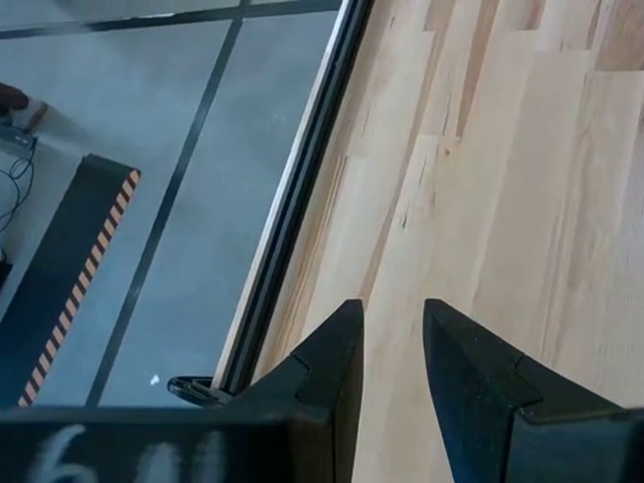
**Question:** How far away does point (95, 175) sit from the point where this was shot? (Unit: centimeters) Number only.
**Answer:** 230

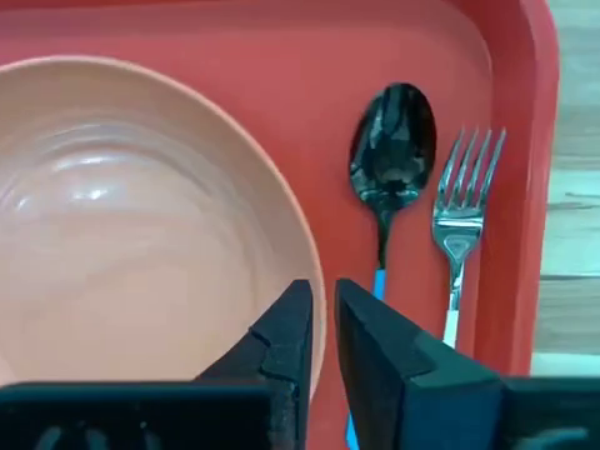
**Question:** How far away does point (143, 200) sit from the point where this was shot? (Unit: centimeters) Number only.
**Answer:** 22

